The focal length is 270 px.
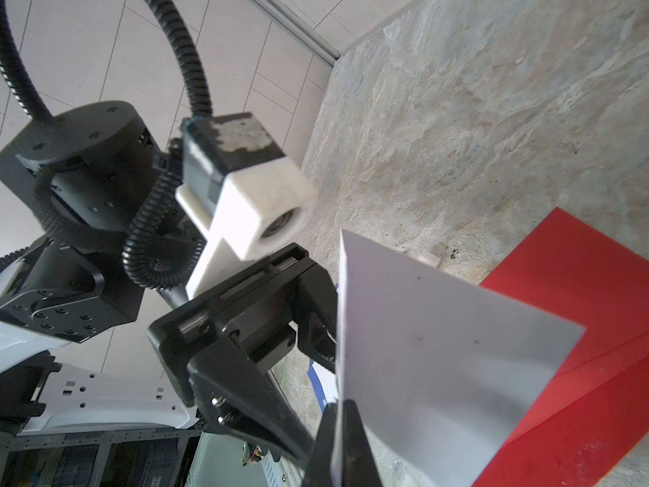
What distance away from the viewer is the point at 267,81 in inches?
29.20

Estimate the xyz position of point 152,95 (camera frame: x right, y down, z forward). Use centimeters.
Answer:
(-38.0, -30.6, 64.5)

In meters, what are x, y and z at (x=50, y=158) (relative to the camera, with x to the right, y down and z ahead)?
(-0.130, -0.038, 0.139)

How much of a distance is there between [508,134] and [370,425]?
30.9 cm

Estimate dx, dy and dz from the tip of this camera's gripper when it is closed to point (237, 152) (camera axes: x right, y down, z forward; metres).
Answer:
(-0.032, -0.086, 0.007)

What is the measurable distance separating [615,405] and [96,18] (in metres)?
0.919

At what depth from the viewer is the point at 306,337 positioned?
0.605ft

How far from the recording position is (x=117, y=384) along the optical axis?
379 mm

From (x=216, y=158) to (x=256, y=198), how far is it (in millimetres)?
18

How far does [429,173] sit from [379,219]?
9.5 centimetres

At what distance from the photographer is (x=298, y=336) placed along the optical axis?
7.57 inches

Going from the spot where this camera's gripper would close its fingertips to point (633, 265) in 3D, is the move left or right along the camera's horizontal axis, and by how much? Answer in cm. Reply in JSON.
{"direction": "right", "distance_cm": 21.5}

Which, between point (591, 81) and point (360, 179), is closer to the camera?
point (591, 81)

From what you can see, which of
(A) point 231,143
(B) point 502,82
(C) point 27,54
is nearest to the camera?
(A) point 231,143

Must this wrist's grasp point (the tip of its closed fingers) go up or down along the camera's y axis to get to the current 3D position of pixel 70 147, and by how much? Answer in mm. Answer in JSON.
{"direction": "up", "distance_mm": 101}

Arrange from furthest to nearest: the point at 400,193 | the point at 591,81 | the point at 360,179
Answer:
the point at 360,179 > the point at 400,193 > the point at 591,81

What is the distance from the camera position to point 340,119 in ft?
2.070

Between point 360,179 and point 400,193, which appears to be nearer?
point 400,193

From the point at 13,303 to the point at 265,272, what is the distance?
0.544 ft

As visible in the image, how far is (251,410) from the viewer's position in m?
0.117

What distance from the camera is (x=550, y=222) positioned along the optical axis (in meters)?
0.233

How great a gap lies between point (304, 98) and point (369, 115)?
329 millimetres

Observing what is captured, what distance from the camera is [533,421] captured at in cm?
19.9

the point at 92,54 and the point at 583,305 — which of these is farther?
the point at 92,54

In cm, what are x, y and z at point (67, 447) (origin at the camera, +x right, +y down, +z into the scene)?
(-148.0, 109.9, 155.5)

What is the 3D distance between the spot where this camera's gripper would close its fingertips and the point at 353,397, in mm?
24

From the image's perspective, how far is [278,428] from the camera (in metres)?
0.115
